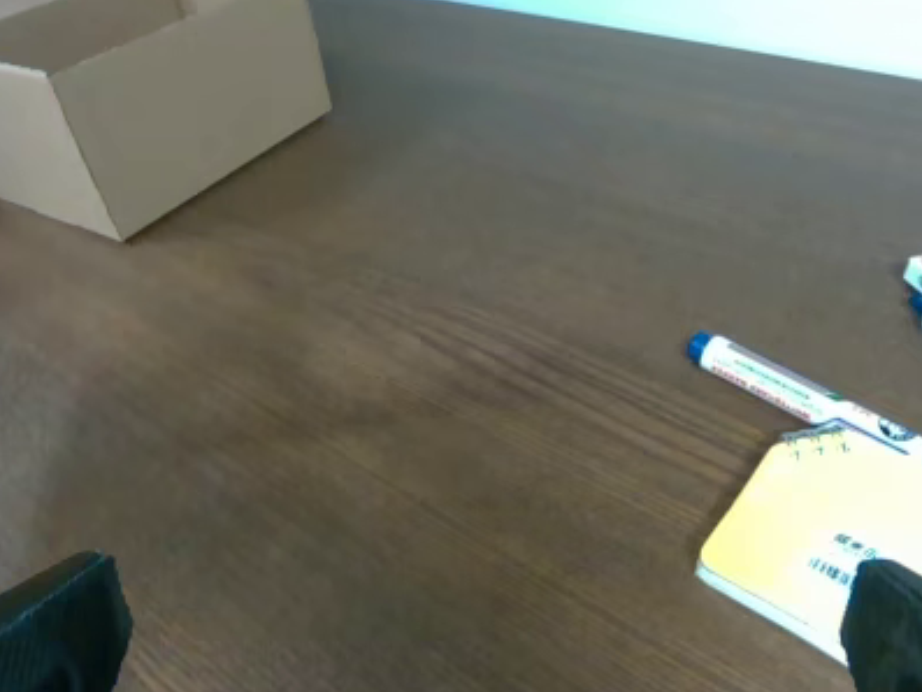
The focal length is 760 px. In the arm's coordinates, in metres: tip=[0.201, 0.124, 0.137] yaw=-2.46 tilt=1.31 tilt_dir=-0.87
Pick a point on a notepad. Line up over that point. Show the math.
Notepad: at (844, 502)
Where the gripper would land: below the image
Error right in the image ≈ 0.113 m
Error up in the image ≈ 0.108 m
Image right, in the arm's axes = (cos(yaw), sin(yaw)) = (cos(-2.46), sin(-2.46)) = (-0.777, -0.630)
Image up, in the arm's axes = (-sin(yaw), cos(yaw)) = (0.630, -0.777)
Move = error right * image right + error up * image up = 0.113 * (-0.777, -0.630) + 0.108 * (0.630, -0.777) = (-0.020, -0.155) m
New position = tip + move = (0.201, 0.124) + (-0.020, -0.155) = (0.181, -0.031) m
Length of the move = sqrt((-0.020)^2 + (-0.155)^2) = 0.156 m
Lined up to begin with (within 0.02 m)? 0.156 >= 0.02, so no
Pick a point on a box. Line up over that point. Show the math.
Box: at (126, 70)
Where the gripper would land: below the image
Error right in the image ≈ -0.206 m
Error up in the image ≈ 0.350 m
Image right, in the arm's axes = (cos(yaw), sin(yaw)) = (cos(-2.46), sin(-2.46)) = (-0.777, -0.630)
Image up, in the arm's axes = (-sin(yaw), cos(yaw)) = (0.630, -0.777)
Move = error right * image right + error up * image up = -0.206 * (-0.777, -0.630) + 0.350 * (0.630, -0.777) = (0.381, -0.142) m
New position = tip + move = (0.201, 0.124) + (0.381, -0.142) = (0.582, -0.018) m
Length of the move = sqrt(0.381^2 + (-0.142)^2) = 0.407 m
Lined up to begin with (within 0.02 m)? 0.407 >= 0.02, so no
